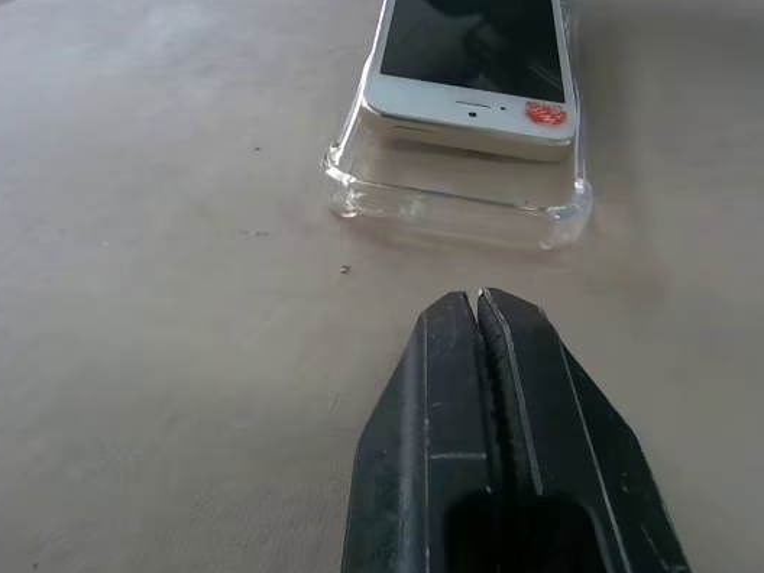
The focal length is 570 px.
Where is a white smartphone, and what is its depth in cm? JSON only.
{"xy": [468, 68], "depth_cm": 14.7}
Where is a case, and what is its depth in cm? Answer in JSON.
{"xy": [429, 188], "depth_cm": 13.3}
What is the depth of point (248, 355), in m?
0.101
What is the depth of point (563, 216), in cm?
13.0
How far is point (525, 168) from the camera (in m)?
0.139
